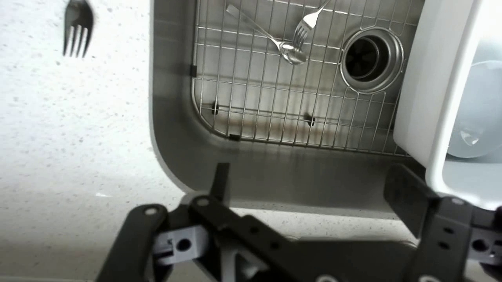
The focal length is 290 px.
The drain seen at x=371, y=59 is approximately 0.115 m in width.
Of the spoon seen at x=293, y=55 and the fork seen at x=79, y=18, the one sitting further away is the spoon.
